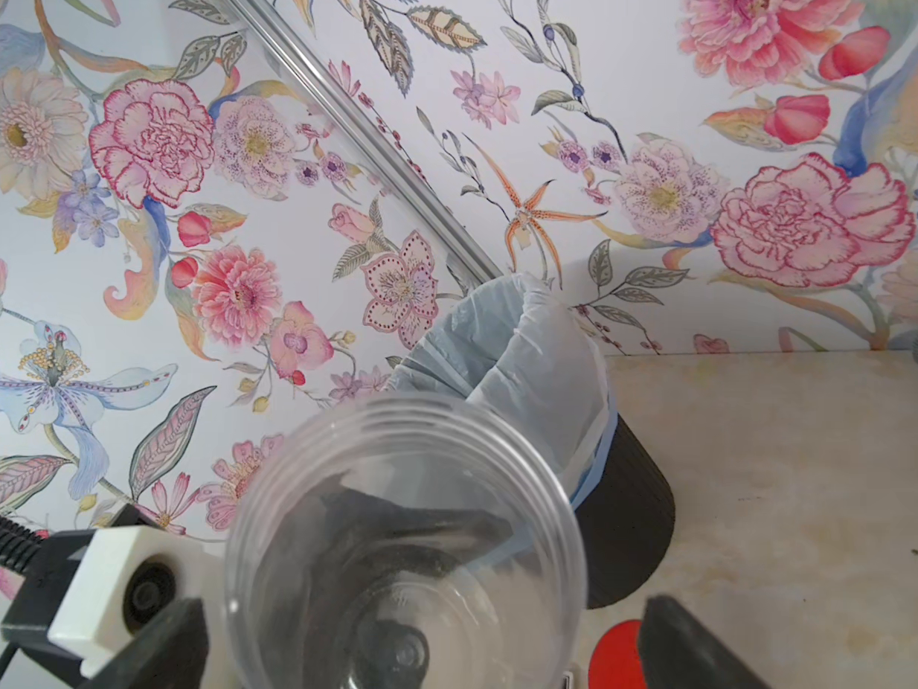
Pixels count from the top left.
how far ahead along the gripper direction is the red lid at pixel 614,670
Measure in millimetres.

The red lid at pixel 614,670: 144 mm.

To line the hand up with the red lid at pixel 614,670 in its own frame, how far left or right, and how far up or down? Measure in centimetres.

To line the gripper up with the red lid at pixel 614,670 in its own frame, it should move 12.5 cm right and 23.4 cm down.

